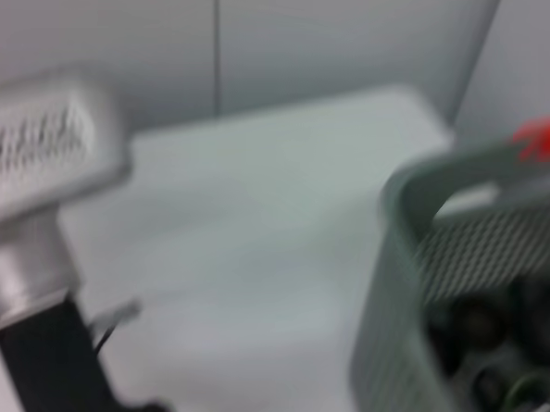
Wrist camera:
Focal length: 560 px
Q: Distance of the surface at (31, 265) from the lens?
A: It's roughly 11.7 inches from the lens.
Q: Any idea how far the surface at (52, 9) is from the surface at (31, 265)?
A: Somewhere around 13.9 inches.
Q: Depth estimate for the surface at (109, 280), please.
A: 19.8 inches from the camera.
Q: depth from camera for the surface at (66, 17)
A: I'd say 22.3 inches.
